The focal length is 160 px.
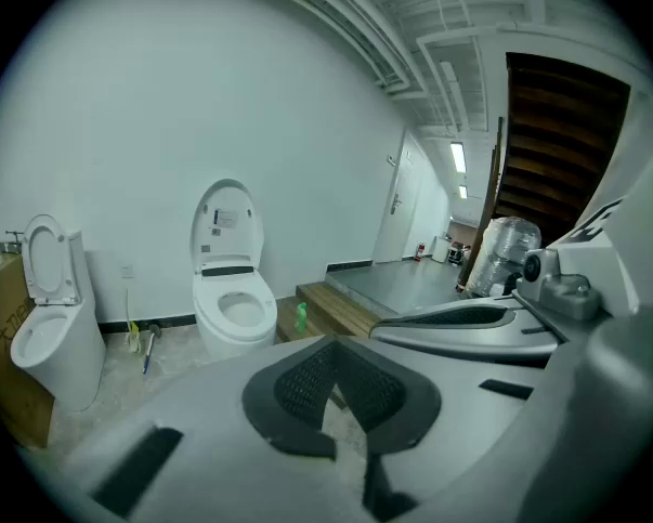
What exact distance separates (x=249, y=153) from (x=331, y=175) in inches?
28.58

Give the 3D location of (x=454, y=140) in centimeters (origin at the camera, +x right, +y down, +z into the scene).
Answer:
(215.5, -205.4, 191.1)

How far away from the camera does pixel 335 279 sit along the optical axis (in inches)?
64.65

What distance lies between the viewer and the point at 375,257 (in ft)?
7.49

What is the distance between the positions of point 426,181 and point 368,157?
2022mm

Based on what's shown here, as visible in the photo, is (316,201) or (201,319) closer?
(201,319)

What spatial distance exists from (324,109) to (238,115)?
0.71m

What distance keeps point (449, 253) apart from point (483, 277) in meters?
3.58

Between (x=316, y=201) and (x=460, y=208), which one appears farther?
(x=460, y=208)

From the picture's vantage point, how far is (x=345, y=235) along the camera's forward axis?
1.73 metres

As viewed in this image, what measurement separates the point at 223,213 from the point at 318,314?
0.99 m

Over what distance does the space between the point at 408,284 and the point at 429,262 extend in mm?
2166

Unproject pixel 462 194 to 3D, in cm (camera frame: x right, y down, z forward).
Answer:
(415.0, -202.9, 384.7)

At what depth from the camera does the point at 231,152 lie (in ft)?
2.59

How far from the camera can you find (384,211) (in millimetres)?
2089

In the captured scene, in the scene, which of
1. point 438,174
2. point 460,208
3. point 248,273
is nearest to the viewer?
point 248,273

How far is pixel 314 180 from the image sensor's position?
124.8 centimetres

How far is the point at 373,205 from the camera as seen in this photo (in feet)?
6.16

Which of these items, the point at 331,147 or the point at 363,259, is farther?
the point at 363,259

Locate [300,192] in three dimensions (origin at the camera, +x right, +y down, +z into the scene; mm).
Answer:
(-205, -539, 1206)

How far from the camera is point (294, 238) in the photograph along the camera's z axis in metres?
1.32

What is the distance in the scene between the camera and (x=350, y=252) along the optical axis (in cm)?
188.0

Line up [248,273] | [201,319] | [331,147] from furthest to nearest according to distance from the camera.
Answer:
1. [331,147]
2. [248,273]
3. [201,319]
